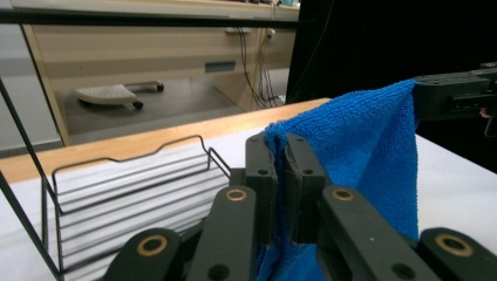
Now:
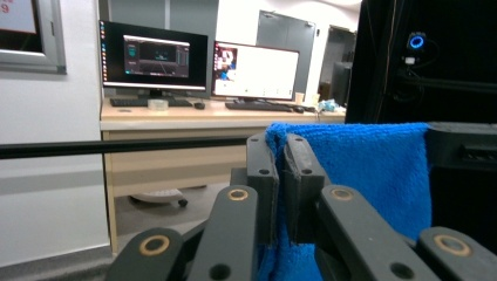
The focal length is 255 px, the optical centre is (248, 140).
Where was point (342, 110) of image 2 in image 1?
[299, 5]
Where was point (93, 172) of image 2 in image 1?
[17, 61]
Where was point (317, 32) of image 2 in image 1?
out of view
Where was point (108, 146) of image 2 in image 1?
[18, 15]
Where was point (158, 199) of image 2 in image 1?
[110, 101]
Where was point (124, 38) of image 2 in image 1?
out of view
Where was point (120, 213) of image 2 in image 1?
[70, 115]
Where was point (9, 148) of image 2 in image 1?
out of view
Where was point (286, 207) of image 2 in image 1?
on the gripper
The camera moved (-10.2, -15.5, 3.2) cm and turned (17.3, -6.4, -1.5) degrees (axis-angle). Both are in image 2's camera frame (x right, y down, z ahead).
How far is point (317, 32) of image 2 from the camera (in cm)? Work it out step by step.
Match in image 1: out of view, so can't triangulate
Depth by eye ≈ 481.0 cm
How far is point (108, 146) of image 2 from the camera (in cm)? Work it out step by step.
Match in image 1: (18, 15)
Lens distortion: small
Corrected for the turn = (18, 15) rotated by (-17.3, 6.4, 1.5) degrees = (84, 102)
Disparity in y = 102 - 146 = -44 px
Pixels from centre = 102 - 140 = -38 px
Depth = (focal length * move down - pixels from centre * move ahead) / disparity = (255 * (-15.5) - (-38) * 3.2) / (-44) = (-3952.5 - (-121.6)) / (-44) = -3830.9 / (-44) = 87.1 cm
